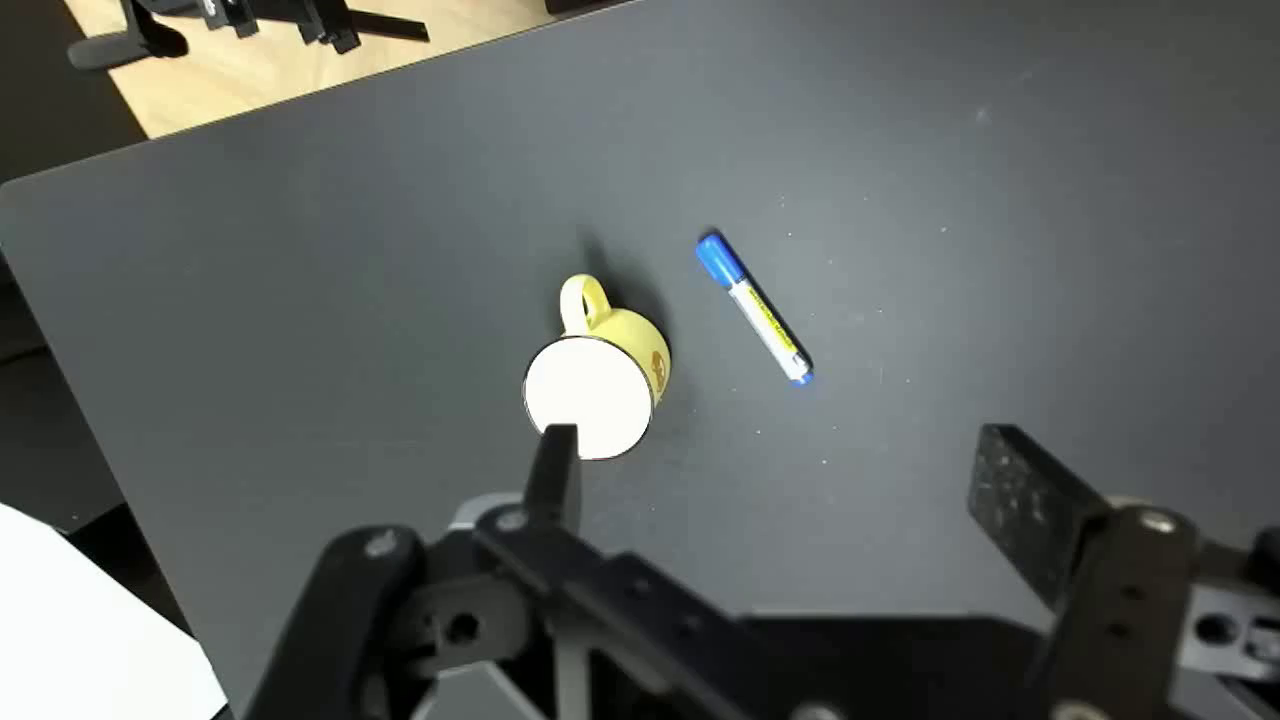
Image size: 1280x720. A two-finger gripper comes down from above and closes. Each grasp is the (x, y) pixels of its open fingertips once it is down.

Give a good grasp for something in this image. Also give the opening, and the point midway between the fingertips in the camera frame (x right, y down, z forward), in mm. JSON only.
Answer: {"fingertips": [[737, 321], [778, 294]], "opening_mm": 37, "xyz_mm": [84, -41, 544]}

